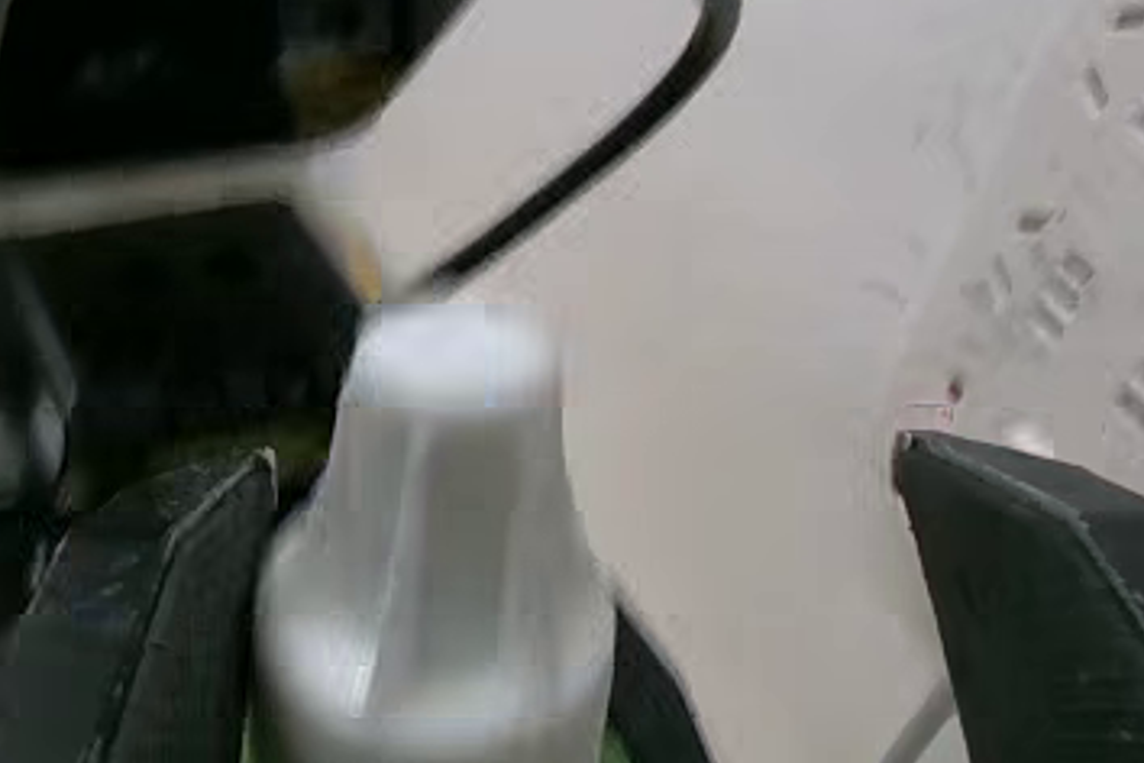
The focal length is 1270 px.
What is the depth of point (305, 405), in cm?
13.7
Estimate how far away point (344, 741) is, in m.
0.084
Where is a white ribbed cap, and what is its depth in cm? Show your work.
Location: (421, 554)
Edge pixels: (255, 604), (613, 626)
Apparent span = sqrt((613 - 255)**2 + (626 - 604)**2) = 359 px
Real span ~ 2.5 cm
Distance = focal length * real span / apparent span = 1270 * 2.5 / 359 = 8.8 cm
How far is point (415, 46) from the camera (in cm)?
12.9
